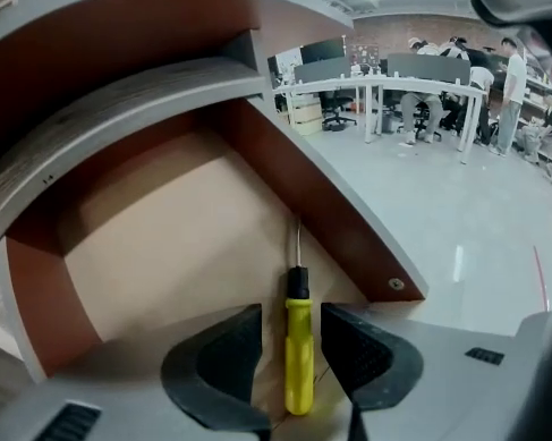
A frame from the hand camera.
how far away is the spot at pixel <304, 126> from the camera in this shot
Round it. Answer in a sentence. In this image, the depth of the spot at pixel <304, 126> is roughly 178 centimetres.
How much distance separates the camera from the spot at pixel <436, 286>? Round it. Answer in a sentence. From the lens, the spot at pixel <436, 286> is about 37 centimetres away.
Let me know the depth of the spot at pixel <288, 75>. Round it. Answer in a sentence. Along the camera's viewing axis, the spot at pixel <288, 75> is 153 centimetres out.
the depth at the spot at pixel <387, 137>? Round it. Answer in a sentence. The estimated depth of the spot at pixel <387, 137> from the camera is 139 centimetres.
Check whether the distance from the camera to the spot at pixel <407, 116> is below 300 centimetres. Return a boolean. true
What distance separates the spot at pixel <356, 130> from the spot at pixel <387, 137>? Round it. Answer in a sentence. The Euclidean distance from the spot at pixel <356, 130> to the spot at pixel <387, 137> measures 40 centimetres.
